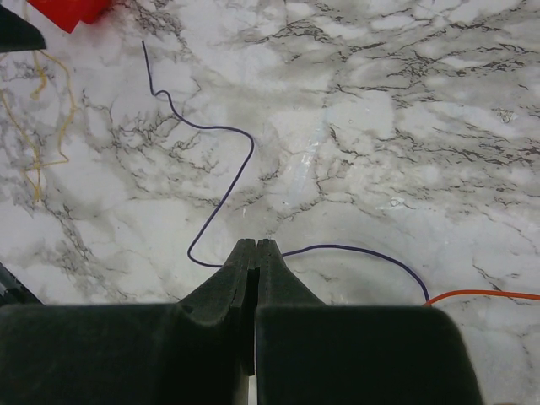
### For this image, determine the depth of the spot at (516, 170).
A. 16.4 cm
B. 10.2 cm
A

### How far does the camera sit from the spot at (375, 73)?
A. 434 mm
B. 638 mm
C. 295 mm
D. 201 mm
D

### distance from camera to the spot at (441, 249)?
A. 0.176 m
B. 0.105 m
A

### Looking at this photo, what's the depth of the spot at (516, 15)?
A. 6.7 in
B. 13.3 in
A

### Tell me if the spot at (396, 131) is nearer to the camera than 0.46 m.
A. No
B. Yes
B

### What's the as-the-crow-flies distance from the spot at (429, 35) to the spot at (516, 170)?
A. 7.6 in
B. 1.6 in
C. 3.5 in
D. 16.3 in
C

